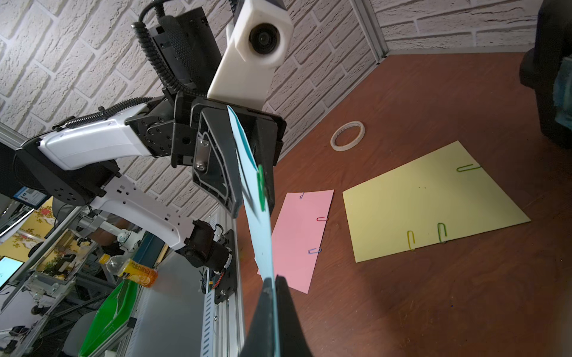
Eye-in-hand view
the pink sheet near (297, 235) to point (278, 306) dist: 394 mm
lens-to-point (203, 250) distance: 508 mm
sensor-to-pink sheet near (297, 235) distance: 456 mm
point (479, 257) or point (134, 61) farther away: point (134, 61)
